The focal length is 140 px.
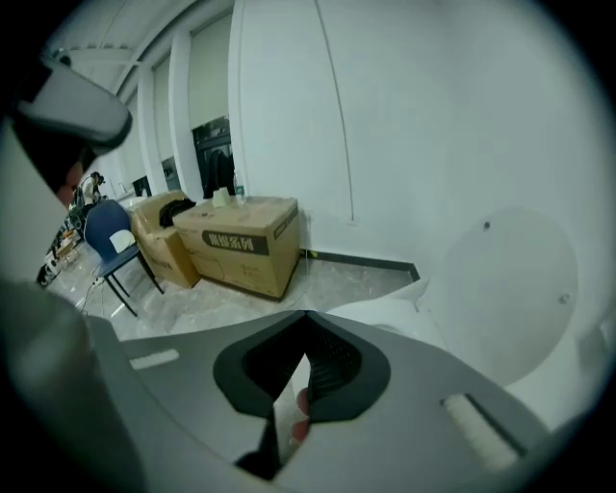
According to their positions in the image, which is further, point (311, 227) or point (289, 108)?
point (311, 227)

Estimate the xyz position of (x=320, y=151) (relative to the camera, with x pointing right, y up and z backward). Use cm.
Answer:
(7.9, 59.6, -86.5)

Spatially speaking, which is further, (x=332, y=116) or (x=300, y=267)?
(x=300, y=267)

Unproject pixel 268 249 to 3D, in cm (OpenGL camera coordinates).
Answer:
(-19.2, -3.6, -68.6)

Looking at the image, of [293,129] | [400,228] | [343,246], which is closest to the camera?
[293,129]

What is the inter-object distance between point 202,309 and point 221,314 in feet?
0.557

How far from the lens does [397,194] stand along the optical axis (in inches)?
33.99

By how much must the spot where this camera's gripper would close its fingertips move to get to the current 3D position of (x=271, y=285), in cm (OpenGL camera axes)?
(-21.0, -20.7, -73.9)

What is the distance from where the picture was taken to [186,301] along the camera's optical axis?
2.863 feet

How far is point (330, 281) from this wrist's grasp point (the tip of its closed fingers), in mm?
1036

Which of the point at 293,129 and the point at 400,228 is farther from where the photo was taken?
the point at 400,228

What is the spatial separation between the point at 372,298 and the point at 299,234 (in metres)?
0.734

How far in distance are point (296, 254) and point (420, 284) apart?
905 mm

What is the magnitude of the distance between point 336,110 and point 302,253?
3.666 feet

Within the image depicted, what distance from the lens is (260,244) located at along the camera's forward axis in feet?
2.207

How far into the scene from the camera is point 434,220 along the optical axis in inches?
33.83

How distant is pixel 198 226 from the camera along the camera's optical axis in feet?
2.344

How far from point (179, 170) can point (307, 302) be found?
184.0 cm

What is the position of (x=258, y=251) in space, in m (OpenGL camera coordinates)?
(-0.247, -0.046, -0.704)

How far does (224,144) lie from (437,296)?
1.982 metres

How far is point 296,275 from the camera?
3.771 feet

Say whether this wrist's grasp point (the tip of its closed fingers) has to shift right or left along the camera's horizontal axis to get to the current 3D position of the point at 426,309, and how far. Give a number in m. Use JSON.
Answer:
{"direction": "right", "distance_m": 0.391}

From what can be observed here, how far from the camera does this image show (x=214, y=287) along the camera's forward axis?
1015mm

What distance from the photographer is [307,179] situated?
3.242 feet

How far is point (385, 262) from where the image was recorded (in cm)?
116.1

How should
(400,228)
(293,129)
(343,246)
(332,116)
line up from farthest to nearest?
(343,246), (400,228), (293,129), (332,116)

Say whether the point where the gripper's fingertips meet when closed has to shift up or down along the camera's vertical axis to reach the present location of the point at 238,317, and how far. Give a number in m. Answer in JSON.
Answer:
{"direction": "down", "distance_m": 0.428}
